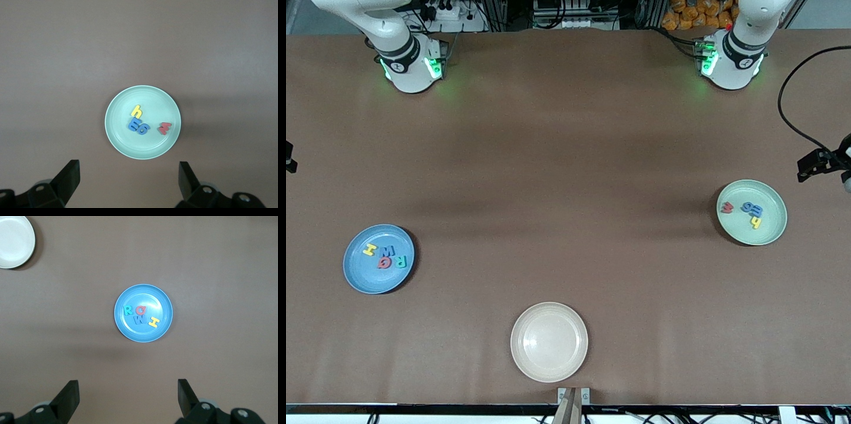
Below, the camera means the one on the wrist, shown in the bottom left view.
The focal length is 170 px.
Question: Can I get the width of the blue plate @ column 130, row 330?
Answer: approx. 199 millimetres

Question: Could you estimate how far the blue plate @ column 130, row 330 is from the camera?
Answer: approx. 586 millimetres

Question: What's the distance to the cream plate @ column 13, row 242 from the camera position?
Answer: approx. 578 millimetres

